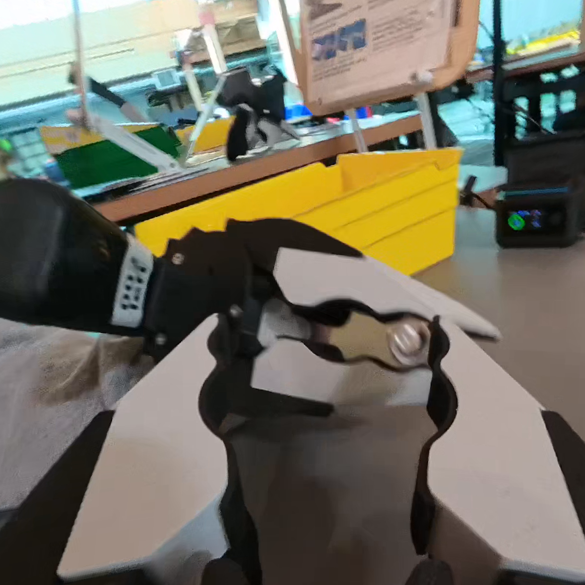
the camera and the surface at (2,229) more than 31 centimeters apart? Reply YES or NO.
NO

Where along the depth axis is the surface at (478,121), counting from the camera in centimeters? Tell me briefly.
Roughly 473.2 centimeters.

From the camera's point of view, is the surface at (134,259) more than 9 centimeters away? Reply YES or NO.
YES

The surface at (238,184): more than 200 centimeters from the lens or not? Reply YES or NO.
NO

